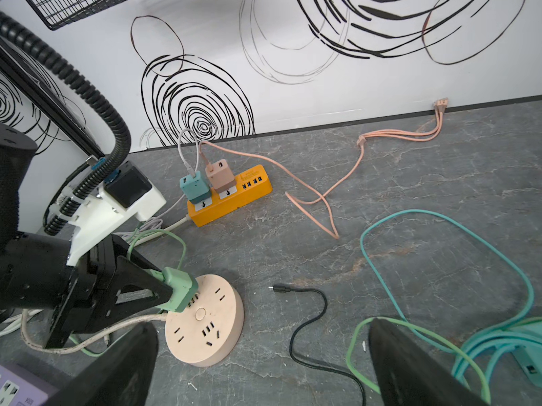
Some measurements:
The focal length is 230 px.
> Which of these is closer to the viewer: the spot at pixel column 505, row 354 or the spot at pixel column 525, row 54? Use a full sentence.
Comparing how far the spot at pixel column 505, row 354 and the spot at pixel column 525, row 54 are from the camera, the nearer is the spot at pixel column 505, row 354.
> Tell me the distance from the camera to the spot at pixel column 356, row 210. Use a full sentence.
From the viewpoint of this photo, the spot at pixel column 356, row 210 is 35.9 centimetres away.
> Give me the depth of the spot at pixel column 207, row 195. Use a full sentence.
Relative to the camera, the spot at pixel column 207, row 195 sits at a depth of 41.2 centimetres.
